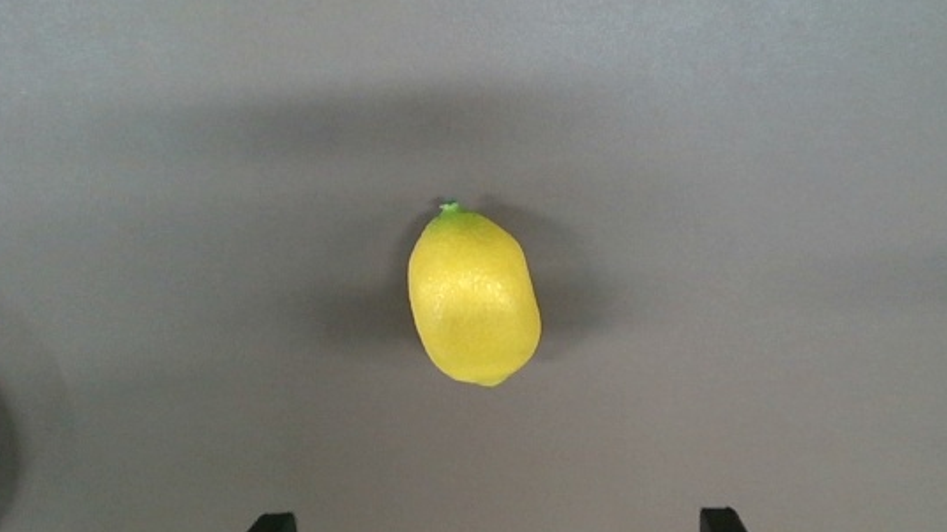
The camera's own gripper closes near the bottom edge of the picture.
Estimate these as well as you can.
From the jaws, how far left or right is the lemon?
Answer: left 1.9 centimetres
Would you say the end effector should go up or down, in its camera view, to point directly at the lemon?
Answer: up
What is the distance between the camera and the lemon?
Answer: 31.2 centimetres
